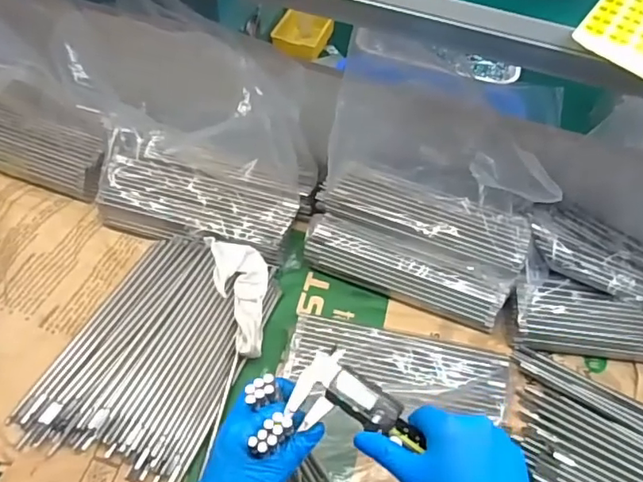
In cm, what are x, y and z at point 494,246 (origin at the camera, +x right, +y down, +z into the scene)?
(23.6, 0.5, 73.4)

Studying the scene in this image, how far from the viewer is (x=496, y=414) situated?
671 mm

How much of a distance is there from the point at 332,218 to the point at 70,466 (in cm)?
43.5

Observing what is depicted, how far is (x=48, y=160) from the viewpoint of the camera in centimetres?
86.2

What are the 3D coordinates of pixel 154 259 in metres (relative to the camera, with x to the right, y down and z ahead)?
(-0.239, 0.024, 0.813)

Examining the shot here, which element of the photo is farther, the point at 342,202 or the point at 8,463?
the point at 342,202

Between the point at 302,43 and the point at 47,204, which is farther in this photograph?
the point at 302,43

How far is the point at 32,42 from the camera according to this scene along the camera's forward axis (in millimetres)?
695

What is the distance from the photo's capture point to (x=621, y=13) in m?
0.481

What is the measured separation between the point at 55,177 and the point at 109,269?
18.6cm

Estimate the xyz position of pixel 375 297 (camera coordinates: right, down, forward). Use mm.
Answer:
(80, 80, 803)

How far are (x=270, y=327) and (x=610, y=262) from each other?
0.472 metres

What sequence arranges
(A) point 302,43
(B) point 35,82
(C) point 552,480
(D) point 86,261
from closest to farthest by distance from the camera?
(C) point 552,480
(B) point 35,82
(D) point 86,261
(A) point 302,43

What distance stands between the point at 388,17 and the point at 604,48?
23.7cm

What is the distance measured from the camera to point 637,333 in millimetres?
730

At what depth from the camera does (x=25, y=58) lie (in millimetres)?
709

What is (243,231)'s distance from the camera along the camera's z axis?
2.620 ft

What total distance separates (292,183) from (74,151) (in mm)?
336

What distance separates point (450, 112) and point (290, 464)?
0.458m

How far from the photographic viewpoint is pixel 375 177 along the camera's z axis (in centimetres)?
77.7

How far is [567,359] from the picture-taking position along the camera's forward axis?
759mm

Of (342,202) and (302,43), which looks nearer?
(342,202)

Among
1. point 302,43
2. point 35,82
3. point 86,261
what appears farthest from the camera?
point 302,43
